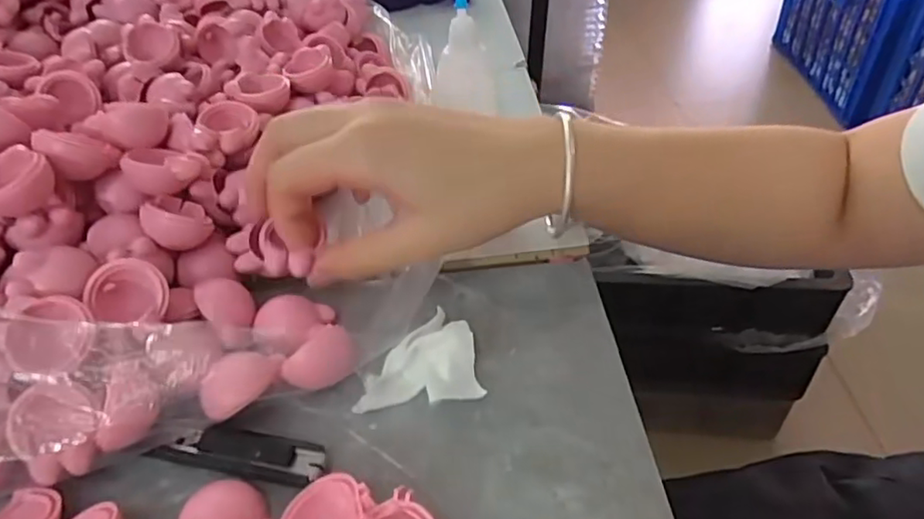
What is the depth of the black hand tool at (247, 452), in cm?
22.3
